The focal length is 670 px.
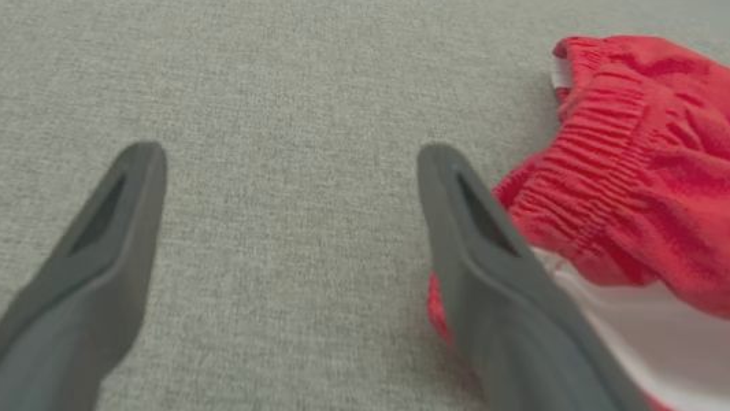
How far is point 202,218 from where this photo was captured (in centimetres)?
20.8

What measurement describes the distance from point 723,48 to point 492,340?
0.360 m

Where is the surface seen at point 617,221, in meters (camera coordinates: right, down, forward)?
(0.054, 0.003, 0.149)

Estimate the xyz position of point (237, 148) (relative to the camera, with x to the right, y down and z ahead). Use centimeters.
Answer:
(-4.5, -2.0, 23.3)

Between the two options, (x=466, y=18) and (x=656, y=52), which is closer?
(x=656, y=52)

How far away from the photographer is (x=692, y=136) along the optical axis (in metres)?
0.155

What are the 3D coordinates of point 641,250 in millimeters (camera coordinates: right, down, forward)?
(58, 9, 147)

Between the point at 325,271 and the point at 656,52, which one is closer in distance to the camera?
the point at 325,271

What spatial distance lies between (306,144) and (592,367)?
179mm

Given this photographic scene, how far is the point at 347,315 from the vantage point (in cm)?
19.6

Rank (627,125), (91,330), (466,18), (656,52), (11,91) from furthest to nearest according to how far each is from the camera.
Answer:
(466,18)
(656,52)
(11,91)
(627,125)
(91,330)

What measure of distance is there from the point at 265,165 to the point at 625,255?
12.2 centimetres

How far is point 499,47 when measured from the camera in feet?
1.048

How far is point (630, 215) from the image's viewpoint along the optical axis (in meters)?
0.147

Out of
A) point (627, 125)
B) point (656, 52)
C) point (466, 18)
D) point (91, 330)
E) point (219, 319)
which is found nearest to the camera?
point (91, 330)

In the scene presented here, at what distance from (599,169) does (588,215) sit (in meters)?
0.011

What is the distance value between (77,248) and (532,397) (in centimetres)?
5.5

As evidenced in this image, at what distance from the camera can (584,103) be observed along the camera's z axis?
0.168m

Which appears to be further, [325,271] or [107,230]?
[325,271]

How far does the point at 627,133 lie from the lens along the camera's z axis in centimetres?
15.6

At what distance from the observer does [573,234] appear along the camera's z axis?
15.6 centimetres

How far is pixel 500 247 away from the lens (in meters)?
0.087
